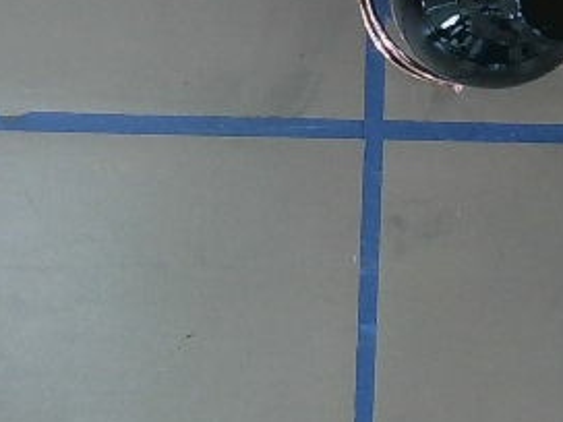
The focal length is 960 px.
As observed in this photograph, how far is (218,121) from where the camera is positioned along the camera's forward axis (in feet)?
1.615

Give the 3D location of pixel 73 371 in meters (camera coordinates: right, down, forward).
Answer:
(-0.108, 0.084, 0.514)

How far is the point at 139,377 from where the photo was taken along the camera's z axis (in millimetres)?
513

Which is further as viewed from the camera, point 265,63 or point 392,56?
point 265,63

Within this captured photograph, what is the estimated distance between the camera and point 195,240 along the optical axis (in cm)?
50.1

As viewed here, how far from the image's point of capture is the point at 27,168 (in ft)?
1.643

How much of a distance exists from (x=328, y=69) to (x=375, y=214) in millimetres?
78

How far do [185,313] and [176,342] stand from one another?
0.016 metres

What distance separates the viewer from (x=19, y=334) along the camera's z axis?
51.3 centimetres

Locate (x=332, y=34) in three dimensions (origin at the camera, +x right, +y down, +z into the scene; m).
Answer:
(0.026, -0.089, 0.483)

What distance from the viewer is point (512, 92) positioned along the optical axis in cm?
48.2

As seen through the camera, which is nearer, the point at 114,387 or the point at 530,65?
the point at 530,65

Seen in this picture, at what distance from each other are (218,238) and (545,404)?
0.635 feet

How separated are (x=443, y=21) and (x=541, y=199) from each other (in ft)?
0.654

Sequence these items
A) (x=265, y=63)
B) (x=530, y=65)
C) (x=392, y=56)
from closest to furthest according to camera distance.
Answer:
(x=530, y=65) → (x=392, y=56) → (x=265, y=63)

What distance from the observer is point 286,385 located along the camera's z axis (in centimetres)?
50.9

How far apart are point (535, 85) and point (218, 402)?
0.764 ft

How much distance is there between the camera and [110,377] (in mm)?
513

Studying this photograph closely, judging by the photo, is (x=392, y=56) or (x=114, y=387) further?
(x=114, y=387)

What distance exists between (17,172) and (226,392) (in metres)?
0.156

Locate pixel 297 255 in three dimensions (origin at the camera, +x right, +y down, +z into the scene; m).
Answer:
(0.008, 0.023, 0.499)

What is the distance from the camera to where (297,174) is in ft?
1.620

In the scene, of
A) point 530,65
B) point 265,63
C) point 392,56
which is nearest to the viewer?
point 530,65
